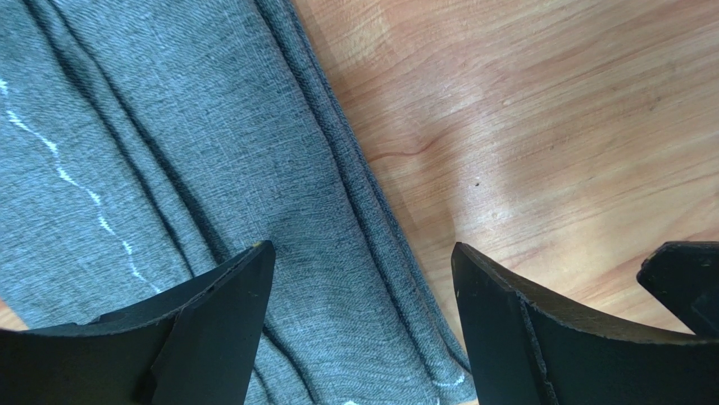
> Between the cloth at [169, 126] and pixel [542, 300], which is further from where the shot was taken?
The cloth at [169, 126]
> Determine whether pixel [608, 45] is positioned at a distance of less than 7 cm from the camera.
No
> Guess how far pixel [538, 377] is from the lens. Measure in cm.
7.6 cm
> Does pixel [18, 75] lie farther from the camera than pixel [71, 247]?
No
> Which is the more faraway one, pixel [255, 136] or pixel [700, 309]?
Pixel [255, 136]
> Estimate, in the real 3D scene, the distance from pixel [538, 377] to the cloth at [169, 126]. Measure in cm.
14.5 cm
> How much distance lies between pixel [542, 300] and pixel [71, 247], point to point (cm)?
17.6 cm
